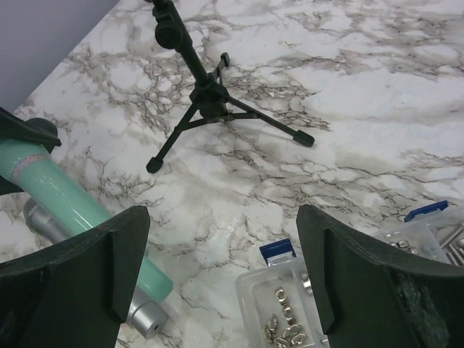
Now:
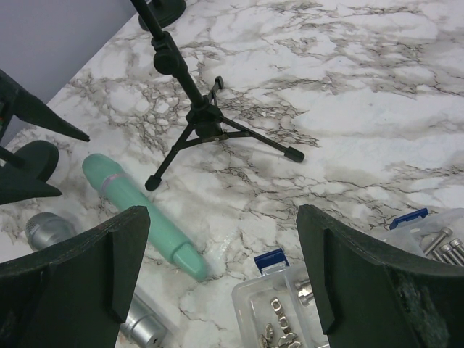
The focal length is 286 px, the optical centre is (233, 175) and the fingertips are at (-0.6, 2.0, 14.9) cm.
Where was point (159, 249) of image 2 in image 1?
[161, 234]
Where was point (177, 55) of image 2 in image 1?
[180, 27]
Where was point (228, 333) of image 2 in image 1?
[231, 322]
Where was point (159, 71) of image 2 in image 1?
[161, 45]
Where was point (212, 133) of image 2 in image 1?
[216, 114]
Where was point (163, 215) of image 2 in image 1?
[165, 199]
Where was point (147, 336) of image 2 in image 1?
[148, 323]
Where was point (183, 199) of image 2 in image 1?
[185, 182]
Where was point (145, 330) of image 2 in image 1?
[146, 317]
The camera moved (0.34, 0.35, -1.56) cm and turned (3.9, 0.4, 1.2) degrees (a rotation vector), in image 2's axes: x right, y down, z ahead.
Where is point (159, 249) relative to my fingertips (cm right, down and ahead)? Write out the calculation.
In image 1: (161, 234)
Lens distortion: small
Corrected for the turn = (161, 234) rotated by (-3.9, -0.4, -1.2) degrees = (159, 256)
Parallax in y = 256 - 249 = 7 px, too small to triangulate
Depth by eye ≈ 30.1 cm
Right of the camera = (x - centre x) · depth / focal length = (159 - 233) · 30.1 / 286 = -7.8 cm
Down from the camera = (y - centre y) · depth / focal length = (249 - 175) · 30.1 / 286 = 7.8 cm
Offset = (right, down, depth) - fingertips = (-7.8, 7.8, 30.1) - (-0.6, 2.0, 14.9) = (-7.2, 5.8, 15.2) cm
If I closed now, would that point be between the fingertips? no
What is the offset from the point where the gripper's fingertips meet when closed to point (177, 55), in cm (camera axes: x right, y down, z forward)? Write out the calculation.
In image 1: (180, 27)
Lens distortion: small
Corrected for the turn = (180, 27) rotated by (-3.9, -0.4, -1.2) degrees = (177, 52)
Parallax in y = 52 - 55 = -3 px, too small to triangulate
Depth by eye ≈ 25.2 cm
Right of the camera = (x - centre x) · depth / focal length = (177 - 233) · 25.2 / 286 = -4.9 cm
Down from the camera = (y - centre y) · depth / focal length = (55 - 175) · 25.2 / 286 = -10.6 cm
Offset = (right, down, depth) - fingertips = (-4.9, -10.6, 25.2) - (-0.6, 2.0, 14.9) = (-4.3, -12.6, 10.3) cm
If I closed now, would that point be between the fingertips? no
